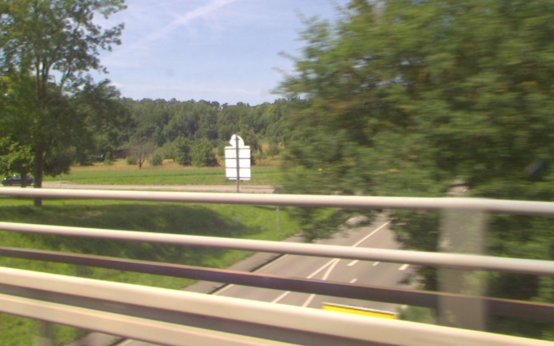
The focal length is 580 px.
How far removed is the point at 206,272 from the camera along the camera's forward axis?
29.7 meters

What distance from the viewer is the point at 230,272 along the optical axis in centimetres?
3022

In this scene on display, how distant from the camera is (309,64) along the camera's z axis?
12746 mm

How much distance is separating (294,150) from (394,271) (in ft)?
59.5

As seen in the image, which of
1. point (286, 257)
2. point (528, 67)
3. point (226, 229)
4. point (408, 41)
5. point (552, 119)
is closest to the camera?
point (552, 119)

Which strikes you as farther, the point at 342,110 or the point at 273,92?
the point at 273,92

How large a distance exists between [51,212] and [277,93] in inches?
964

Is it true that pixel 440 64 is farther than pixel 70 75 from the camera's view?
No

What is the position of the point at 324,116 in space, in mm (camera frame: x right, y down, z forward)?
(973, -1134, 12229)

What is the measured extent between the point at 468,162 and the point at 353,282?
56.5 feet

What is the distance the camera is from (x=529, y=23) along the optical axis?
10391 millimetres

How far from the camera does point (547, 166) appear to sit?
1144cm

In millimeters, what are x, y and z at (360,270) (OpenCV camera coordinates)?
(4280, 4887, 30811)

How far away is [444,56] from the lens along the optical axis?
34.0ft

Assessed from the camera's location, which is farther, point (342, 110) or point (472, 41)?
point (342, 110)

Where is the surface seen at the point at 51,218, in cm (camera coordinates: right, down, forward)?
(-1264, 246, 3121)

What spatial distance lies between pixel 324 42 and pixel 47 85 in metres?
27.6

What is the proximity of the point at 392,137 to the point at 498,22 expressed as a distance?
8.66 feet

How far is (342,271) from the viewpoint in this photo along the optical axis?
30.6 metres

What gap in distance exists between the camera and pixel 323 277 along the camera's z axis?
2927cm

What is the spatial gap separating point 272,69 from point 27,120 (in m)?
26.7

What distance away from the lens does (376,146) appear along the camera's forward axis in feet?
43.8

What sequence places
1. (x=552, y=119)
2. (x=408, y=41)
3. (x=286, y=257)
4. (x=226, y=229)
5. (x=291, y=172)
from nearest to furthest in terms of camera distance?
(x=552, y=119) < (x=408, y=41) < (x=291, y=172) < (x=286, y=257) < (x=226, y=229)
